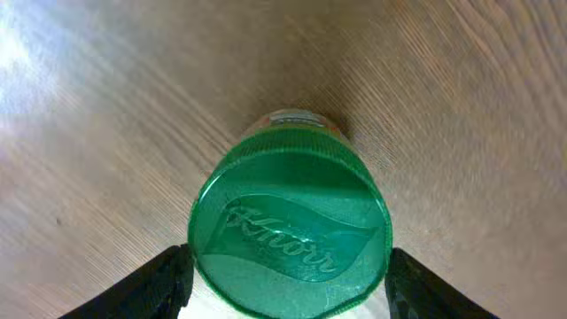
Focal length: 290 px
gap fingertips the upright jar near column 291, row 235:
1.2 cm.
